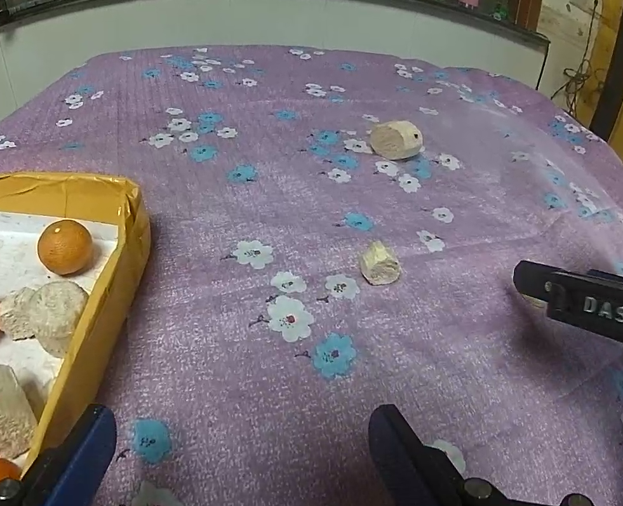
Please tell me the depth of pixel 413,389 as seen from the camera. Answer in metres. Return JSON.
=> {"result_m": 0.167}
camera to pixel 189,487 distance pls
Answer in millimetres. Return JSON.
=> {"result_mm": 122}
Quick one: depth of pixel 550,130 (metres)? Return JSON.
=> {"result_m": 0.484}
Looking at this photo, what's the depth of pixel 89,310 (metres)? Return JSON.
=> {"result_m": 0.129}
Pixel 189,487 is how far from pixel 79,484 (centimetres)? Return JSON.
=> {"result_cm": 6.3}
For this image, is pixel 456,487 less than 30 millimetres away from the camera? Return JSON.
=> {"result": false}
